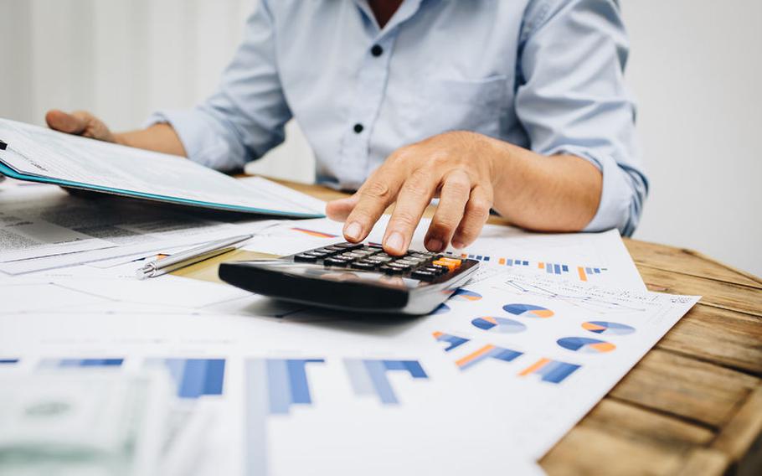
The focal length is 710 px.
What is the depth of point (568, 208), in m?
0.755
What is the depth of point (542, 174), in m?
0.738
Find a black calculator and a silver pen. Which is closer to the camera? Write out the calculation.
Black calculator: pixel (355, 278), depth ≈ 40.7 cm
Silver pen: pixel (190, 256), depth ≈ 50.9 cm
Depths: 40.7 < 50.9
Closer to the camera: black calculator
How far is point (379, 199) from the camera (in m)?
0.560
